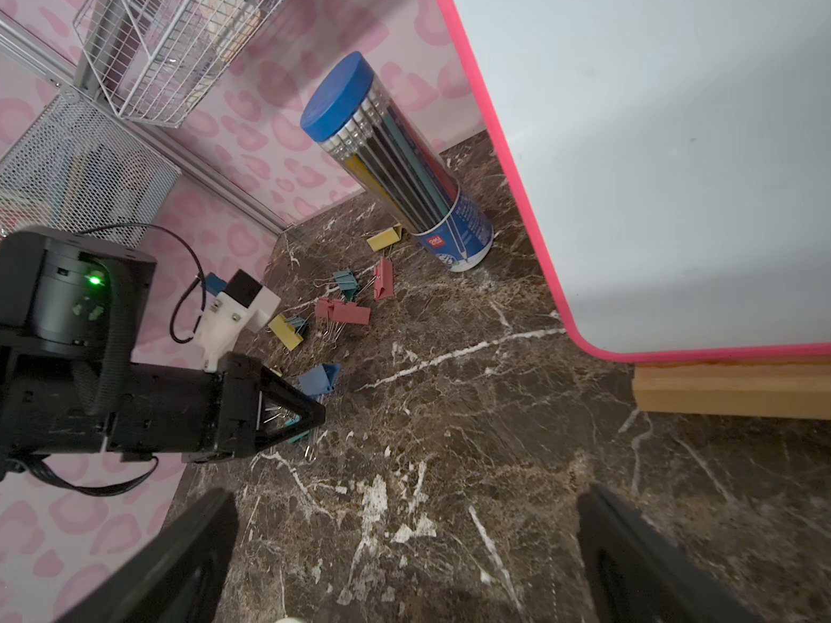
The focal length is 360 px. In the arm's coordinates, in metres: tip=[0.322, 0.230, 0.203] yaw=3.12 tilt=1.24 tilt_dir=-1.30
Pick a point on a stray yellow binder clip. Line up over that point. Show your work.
Stray yellow binder clip: pixel (385, 238)
Where the gripper would land: (612, 566)
Offset right in the picture ≈ -0.168 m
Offset up in the picture ≈ 0.359 m
Picture right, in the arm's axes = (cos(yaw), sin(yaw)) = (cos(3.12), sin(3.12)) = (-1.000, 0.022)
Picture up, in the arm's axes = (-sin(yaw), cos(yaw)) = (-0.022, -1.000)
Move = offset right × picture right + offset up × picture up = -0.168 × (-1.000, 0.022) + 0.359 × (-0.022, -1.000) = (0.160, -0.363) m
New position = tip + move = (0.322, 0.230) + (0.160, -0.363) = (0.482, -0.133) m
Length of the move = √(0.160² + (-0.363)²) = 0.397 m
Already lined up (within 0.02 m)? 0.397 ≥ 0.02, so no
